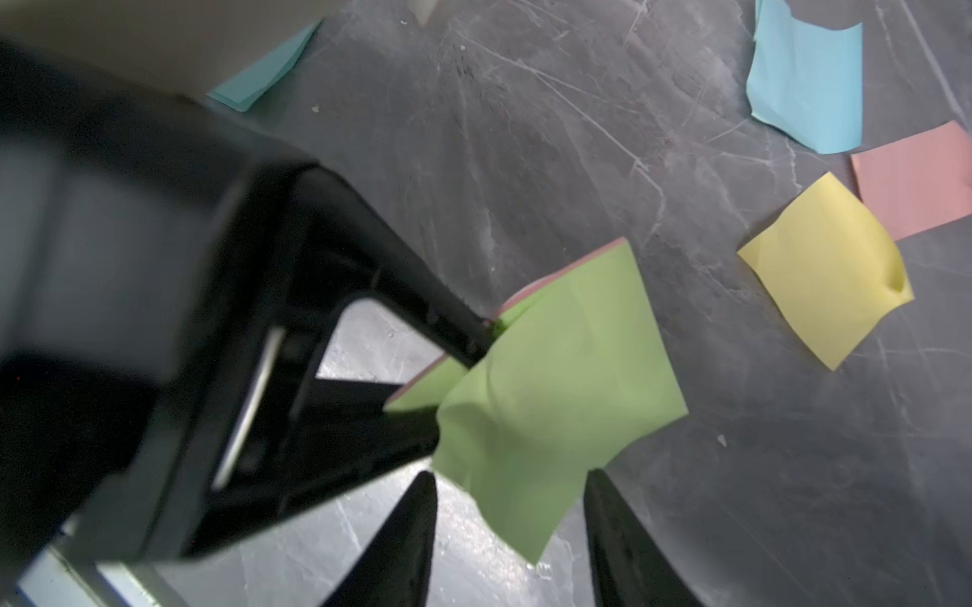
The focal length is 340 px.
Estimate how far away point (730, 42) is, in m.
0.21
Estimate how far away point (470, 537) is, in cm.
17.4
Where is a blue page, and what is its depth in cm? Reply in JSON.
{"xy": [805, 85], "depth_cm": 19.7}
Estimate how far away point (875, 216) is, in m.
0.19
